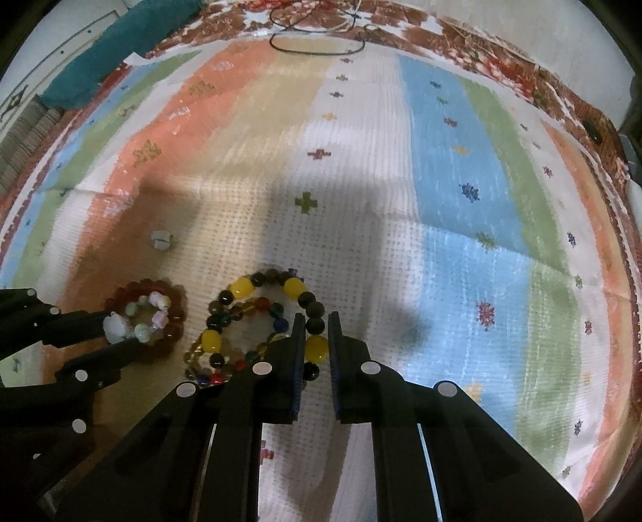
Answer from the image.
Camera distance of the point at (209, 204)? The point at (209, 204) has a depth from the camera of 0.17 metres.
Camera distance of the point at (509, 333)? The point at (509, 333) has a depth from the camera of 0.14 metres.
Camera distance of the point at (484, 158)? The point at (484, 158) has a depth from the camera of 0.21 metres.
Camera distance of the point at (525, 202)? The point at (525, 202) has a depth from the camera of 0.19 metres.
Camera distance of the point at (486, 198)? The point at (486, 198) has a depth from the camera of 0.19 metres.
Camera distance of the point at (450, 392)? The point at (450, 392) has a depth from the camera of 0.06 metres.
